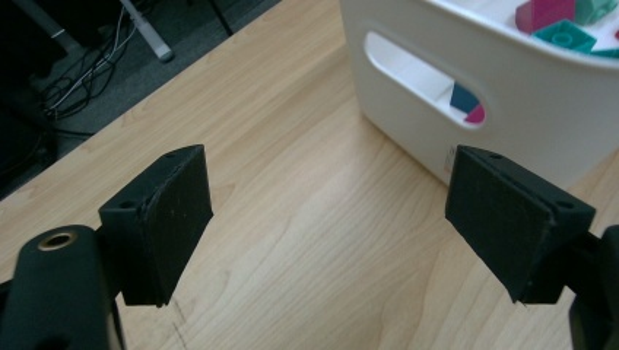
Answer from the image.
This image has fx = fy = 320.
Distance between the surface at (377,255) and the surface at (397,19) please
(a) 0.563 metres
(b) 0.294 metres
(c) 0.080 metres
(d) 0.154 metres

d

I want the depth gap: how far behind the surface at (495,264) is the surface at (202,244)?
(a) 0.357 metres
(b) 0.183 metres
(c) 0.094 metres
(d) 0.696 metres

b

Camera distance of the surface at (397,19)?
(a) 0.321 metres
(b) 0.153 metres
(c) 0.073 metres
(d) 0.674 metres

b

